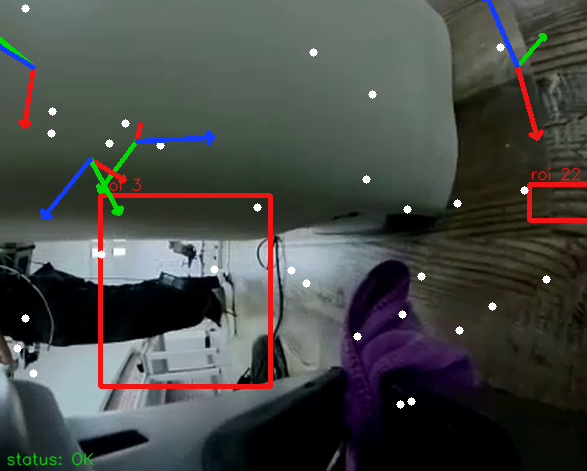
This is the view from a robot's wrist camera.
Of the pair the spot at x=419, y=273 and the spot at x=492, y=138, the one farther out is the spot at x=419, y=273.
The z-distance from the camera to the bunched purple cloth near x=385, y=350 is 9.4 cm.
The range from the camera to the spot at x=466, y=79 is 11.9 cm.
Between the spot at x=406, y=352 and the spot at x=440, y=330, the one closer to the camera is the spot at x=406, y=352.
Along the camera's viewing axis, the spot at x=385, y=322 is 10.3 cm out.
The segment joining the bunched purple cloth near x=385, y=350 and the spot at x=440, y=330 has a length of 6.5 cm.
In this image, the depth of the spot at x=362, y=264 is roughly 21.1 cm.
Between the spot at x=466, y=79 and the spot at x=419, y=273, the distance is 15.0 cm.
